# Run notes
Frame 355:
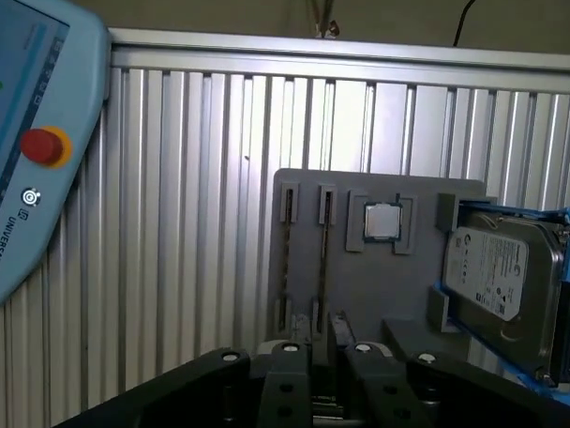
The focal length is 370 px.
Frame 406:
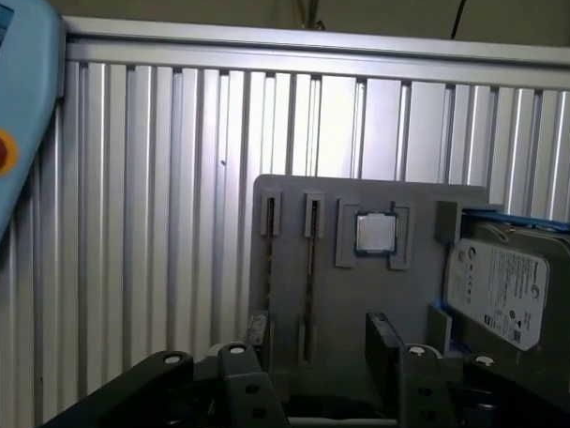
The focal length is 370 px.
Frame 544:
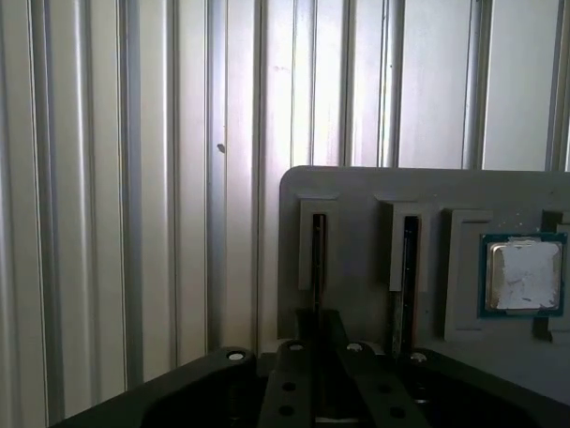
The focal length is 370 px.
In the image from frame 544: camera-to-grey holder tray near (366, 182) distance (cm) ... 16.3
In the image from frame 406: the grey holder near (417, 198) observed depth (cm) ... 31.9
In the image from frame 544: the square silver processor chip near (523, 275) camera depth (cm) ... 15.3
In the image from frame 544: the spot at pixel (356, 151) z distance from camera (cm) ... 17.0
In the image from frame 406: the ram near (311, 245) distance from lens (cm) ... 31.5
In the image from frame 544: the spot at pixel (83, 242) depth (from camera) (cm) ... 17.7
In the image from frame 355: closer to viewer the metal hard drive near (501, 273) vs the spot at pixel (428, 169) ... metal hard drive near (501, 273)
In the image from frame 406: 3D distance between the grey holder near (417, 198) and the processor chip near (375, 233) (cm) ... 5.0
